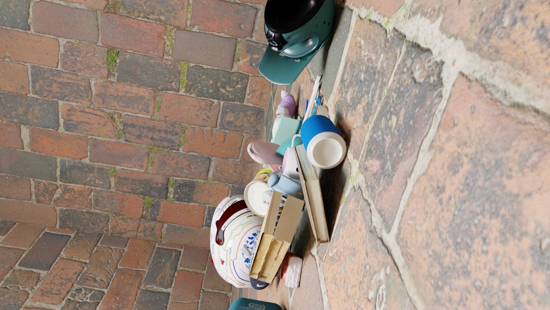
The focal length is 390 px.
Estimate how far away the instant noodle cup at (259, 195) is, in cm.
122.3
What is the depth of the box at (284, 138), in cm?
130.9
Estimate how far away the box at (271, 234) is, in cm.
100.4
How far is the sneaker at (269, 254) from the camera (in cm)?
120.1
